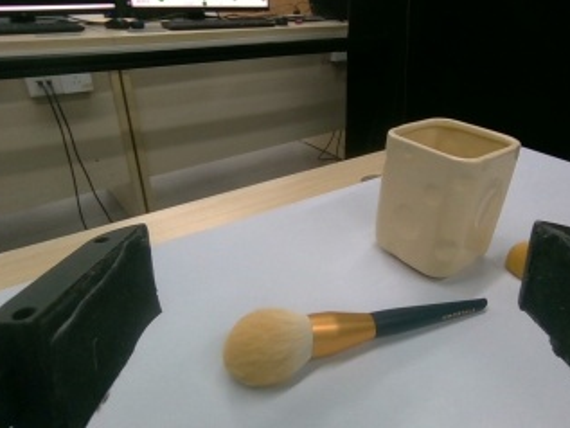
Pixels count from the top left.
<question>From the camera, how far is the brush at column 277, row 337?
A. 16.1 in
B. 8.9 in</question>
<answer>B.</answer>
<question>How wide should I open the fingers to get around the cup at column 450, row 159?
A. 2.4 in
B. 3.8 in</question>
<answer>B.</answer>
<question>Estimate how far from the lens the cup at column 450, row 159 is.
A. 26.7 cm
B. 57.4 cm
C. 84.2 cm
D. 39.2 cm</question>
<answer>A.</answer>
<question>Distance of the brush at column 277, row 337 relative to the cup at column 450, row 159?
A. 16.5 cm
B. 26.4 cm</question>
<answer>A.</answer>
